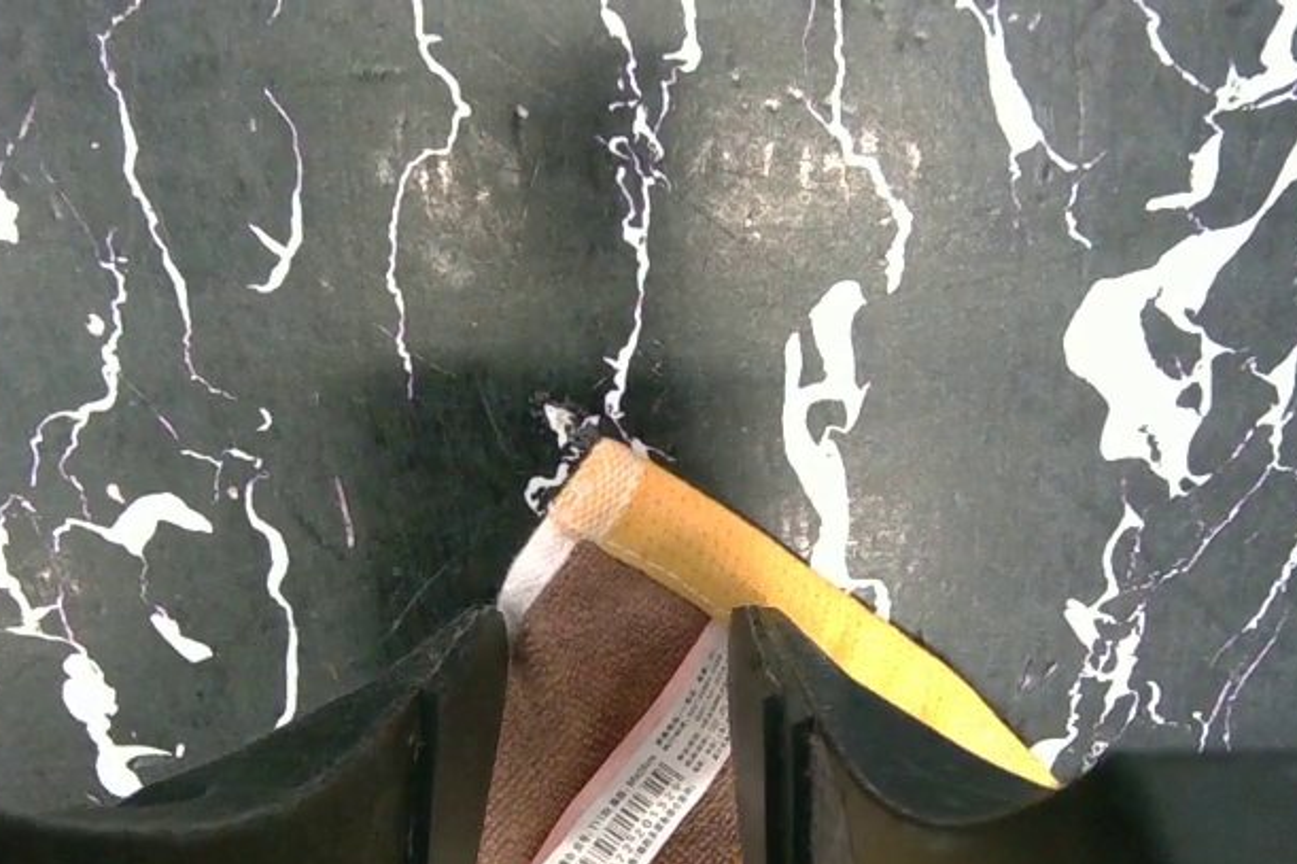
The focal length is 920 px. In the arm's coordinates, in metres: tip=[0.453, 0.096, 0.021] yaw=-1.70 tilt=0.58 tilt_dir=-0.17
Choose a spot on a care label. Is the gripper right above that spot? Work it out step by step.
Care label: at (648, 775)
Where the gripper would land: (614, 625)
Offset right in the image ≈ 0.006 m
Offset up in the image ≈ -0.022 m
Image right, in the arm's axes = (cos(yaw), sin(yaw)) = (cos(-1.70), sin(-1.70)) = (-0.129, -0.992)
Image up, in the arm's axes = (-sin(yaw), cos(yaw)) = (0.992, -0.129)
Move = offset right × image right + offset up × image up = 0.006 × (-0.129, -0.992) + (-0.022) × (0.992, -0.129) = (-0.023, -0.003) m
Goal = tip + move = (0.453, 0.096) + (-0.023, -0.003) = (0.430, 0.093) m
Length of the move = √((-0.023)² + (-0.003)²) = 0.023 m
Lined up (within 0.02 m)? 0.023 ≥ 0.02, so no
